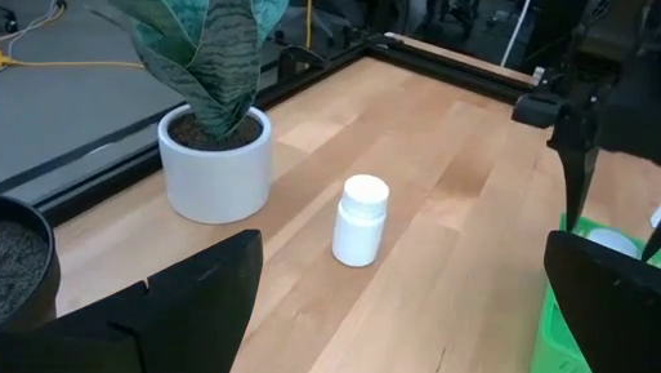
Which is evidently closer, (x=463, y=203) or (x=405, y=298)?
(x=405, y=298)

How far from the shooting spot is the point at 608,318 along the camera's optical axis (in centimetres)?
7.9

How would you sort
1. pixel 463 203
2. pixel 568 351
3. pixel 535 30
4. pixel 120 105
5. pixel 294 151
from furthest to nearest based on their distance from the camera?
pixel 120 105
pixel 535 30
pixel 294 151
pixel 463 203
pixel 568 351

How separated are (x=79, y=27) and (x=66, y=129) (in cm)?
136.8

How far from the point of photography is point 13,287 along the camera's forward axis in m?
0.214

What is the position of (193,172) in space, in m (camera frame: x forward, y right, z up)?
(0.343, -0.109, 0.012)

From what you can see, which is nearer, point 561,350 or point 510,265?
point 561,350

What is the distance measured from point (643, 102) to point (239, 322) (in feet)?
0.766

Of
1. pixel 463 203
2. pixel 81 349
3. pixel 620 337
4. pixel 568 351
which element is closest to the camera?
pixel 81 349

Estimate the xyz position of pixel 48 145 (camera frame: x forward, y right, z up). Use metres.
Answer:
(1.974, -1.289, 0.190)

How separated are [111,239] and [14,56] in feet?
9.658

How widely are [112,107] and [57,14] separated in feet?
4.844

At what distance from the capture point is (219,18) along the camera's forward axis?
251mm

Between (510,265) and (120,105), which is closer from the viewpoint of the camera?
(510,265)

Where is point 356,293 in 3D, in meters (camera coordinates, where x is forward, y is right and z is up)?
(0.322, 0.020, -0.082)

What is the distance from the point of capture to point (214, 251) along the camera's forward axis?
0.092 metres

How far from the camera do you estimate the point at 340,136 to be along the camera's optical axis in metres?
0.522

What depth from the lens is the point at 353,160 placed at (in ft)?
1.578

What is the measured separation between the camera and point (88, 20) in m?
3.177

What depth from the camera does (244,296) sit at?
9.5 cm

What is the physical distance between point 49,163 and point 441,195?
6.390 ft

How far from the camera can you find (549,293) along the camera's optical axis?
30.3 centimetres

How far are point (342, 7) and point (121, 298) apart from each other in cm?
217.7
